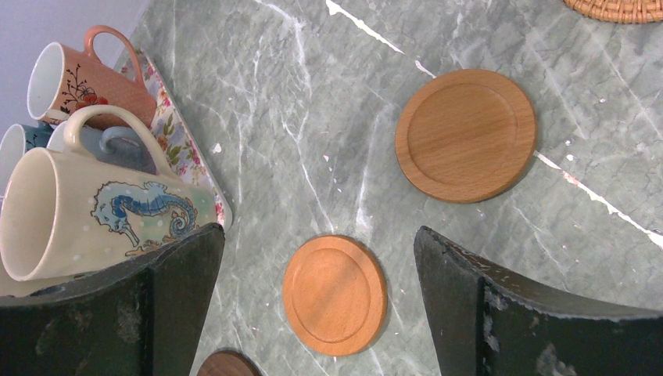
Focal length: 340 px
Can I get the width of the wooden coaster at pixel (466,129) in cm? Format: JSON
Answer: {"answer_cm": 8.8}
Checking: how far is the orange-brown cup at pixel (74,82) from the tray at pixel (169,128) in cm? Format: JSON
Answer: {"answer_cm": 9.7}
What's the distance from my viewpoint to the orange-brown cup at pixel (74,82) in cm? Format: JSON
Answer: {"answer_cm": 32.8}
